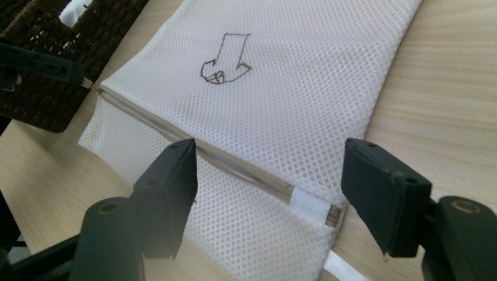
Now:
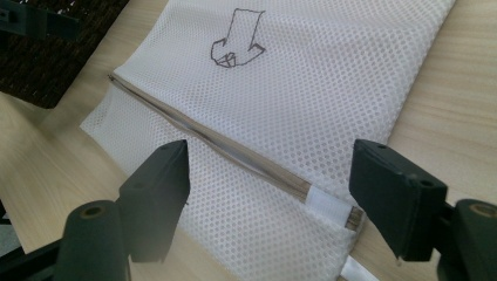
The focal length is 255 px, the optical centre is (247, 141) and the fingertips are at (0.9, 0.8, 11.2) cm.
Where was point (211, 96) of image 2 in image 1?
[201, 110]
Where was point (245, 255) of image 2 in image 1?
[238, 255]
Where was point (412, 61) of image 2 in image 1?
[377, 71]
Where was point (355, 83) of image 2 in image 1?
[331, 93]
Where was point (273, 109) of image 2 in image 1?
[259, 120]
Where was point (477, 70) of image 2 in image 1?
[436, 76]
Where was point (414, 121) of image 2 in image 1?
[384, 124]
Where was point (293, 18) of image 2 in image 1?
[275, 38]
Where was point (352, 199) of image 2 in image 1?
[331, 198]
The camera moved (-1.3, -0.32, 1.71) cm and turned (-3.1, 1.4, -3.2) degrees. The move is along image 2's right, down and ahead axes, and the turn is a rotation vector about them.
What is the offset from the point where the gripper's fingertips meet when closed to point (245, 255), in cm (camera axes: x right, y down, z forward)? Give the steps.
In image 1: (238, 255)
Lens distortion: small
With the camera's turn undone = (238, 255) rotated by (3.1, -1.4, 3.2) degrees = (226, 238)
Disparity in x = 226 - 245 = -19 px
Pixels from centre = 226 - 247 = -21 px
Depth = (focal length * move right - pixels from centre * move ahead) / disparity = (255 * (-1.3) - (-21) * 1.71) / (-19) = (-331.5 - (-35.91)) / (-19) = -295.59 / (-19) = 15.6 cm
Right of the camera = (x - centre x) * depth / focal length = (245 - 247) * 15.6 / 255 = -0.1 cm
Down from the camera = (y - centre y) * depth / focal length = (255 - 141) * 15.6 / 255 = 7.0 cm
Offset = (right, down, depth) - fingertips = (-0.1, 7.0, 15.6) - (0.9, 0.8, 11.2) = (-1.0, 6.2, 4.4) cm
Between the fingers? no
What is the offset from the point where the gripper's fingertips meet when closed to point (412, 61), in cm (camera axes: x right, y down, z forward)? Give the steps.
In image 1: (377, 71)
Lens distortion: small
With the camera's turn undone = (377, 71) rotated by (3.1, -1.4, 3.2) degrees = (375, 64)
Disparity in x = 375 - 412 = -37 px
Pixels from centre = 375 - 247 = 128 px
Depth = (focal length * move right - pixels from centre * move ahead) / disparity = (255 * (-1.3) - 128 * 1.71) / (-37) = (-331.5 - 218.88) / (-37) = -550.38 / (-37) = 14.9 cm
Right of the camera = (x - centre x) * depth / focal length = (412 - 247) * 14.9 / 255 = 9.6 cm
Down from the camera = (y - centre y) * depth / focal length = (61 - 141) * 14.9 / 255 = -4.7 cm
Offset = (right, down, depth) - fingertips = (9.6, -4.7, 14.9) - (0.9, 0.8, 11.2) = (8.7, -5.5, 3.7) cm
Between the fingers? no
